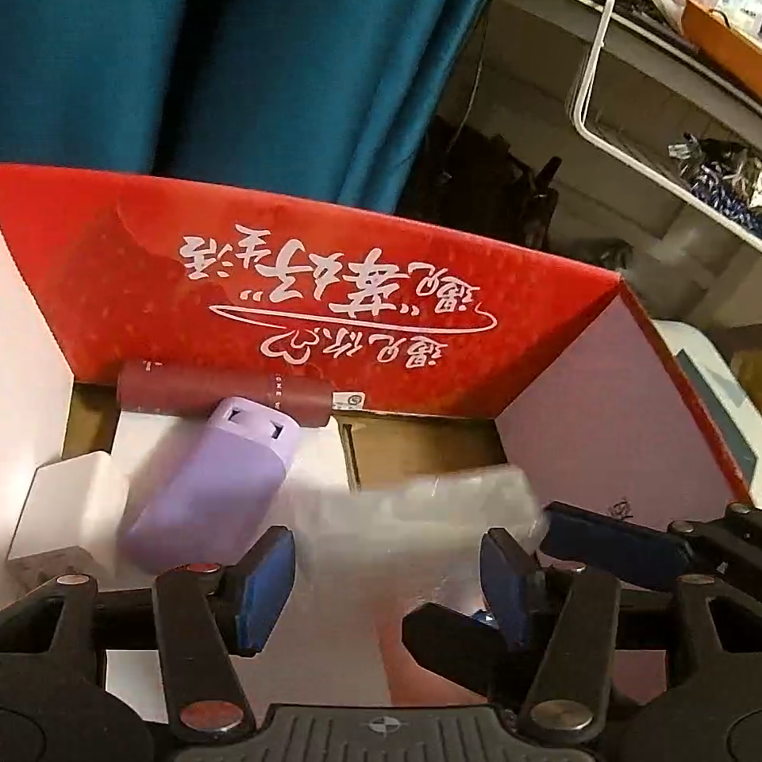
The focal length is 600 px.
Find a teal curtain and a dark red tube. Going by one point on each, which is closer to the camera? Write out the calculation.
Teal curtain: at (119, 24), depth ~ 21.8 cm
Dark red tube: at (175, 391), depth ~ 25.4 cm
Depths: 21.8 < 25.4
Answer: teal curtain
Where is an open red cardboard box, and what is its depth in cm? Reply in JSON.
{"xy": [317, 308], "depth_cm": 25.9}
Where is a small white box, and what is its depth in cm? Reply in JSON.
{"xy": [67, 514], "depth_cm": 18.2}
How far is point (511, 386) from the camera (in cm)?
32.5
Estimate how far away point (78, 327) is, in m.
0.24
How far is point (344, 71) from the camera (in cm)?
29.8
